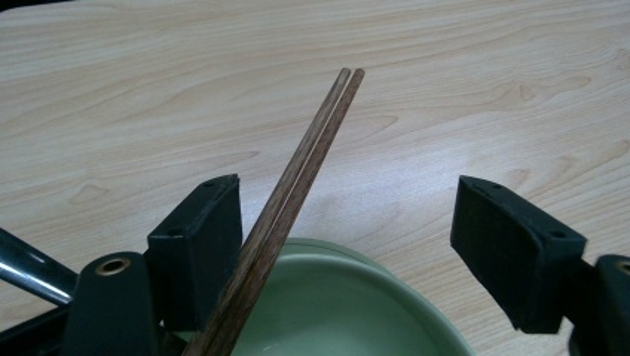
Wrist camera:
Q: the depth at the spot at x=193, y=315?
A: Estimated at 0.070 m.
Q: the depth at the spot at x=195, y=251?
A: Estimated at 0.068 m.
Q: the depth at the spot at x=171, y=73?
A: Estimated at 0.234 m.
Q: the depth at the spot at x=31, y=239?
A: Estimated at 0.178 m.
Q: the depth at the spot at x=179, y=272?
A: Estimated at 0.067 m.
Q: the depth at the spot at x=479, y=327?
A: Estimated at 0.169 m.
